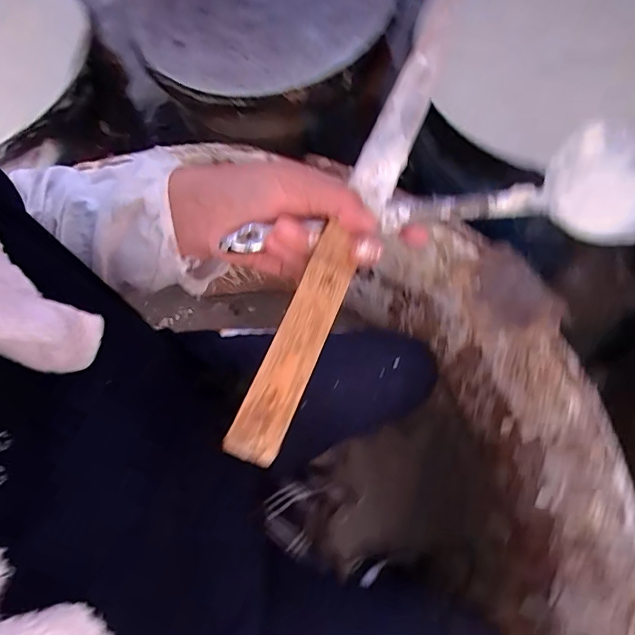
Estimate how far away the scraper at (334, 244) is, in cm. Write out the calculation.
Edge pixels: (434, 60), (223, 447)
Real size ≈ 29.2 cm
Size in the image = sqrt((434 - 223)^2 + (447 - 60)^2) = 441 px
Focal length ≈ 460 px
Distance = focal length * real size / size in the image = 460 * 29.2 / 441 = 30.5 cm
